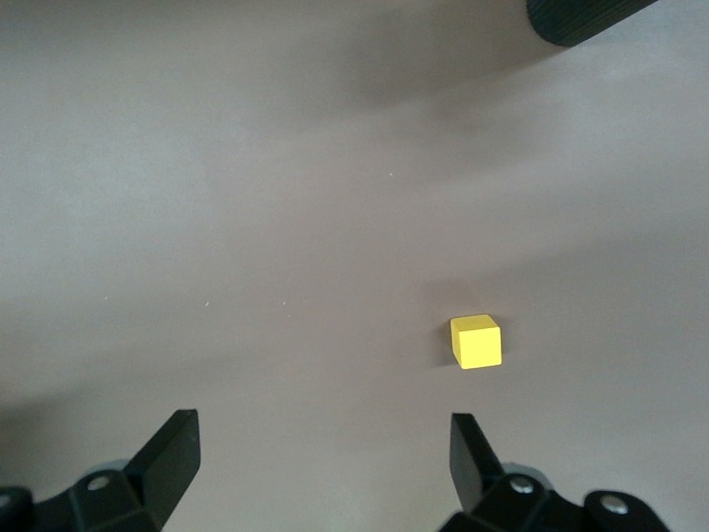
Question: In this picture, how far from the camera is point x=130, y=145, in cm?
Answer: 50.6 centimetres

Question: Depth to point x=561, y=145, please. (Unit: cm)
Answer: 50.8 centimetres

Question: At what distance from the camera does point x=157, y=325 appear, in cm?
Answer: 55.8 centimetres

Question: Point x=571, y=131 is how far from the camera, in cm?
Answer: 50.4 centimetres

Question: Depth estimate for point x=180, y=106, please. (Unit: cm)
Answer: 49.6 centimetres

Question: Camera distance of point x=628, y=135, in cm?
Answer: 50.6 centimetres

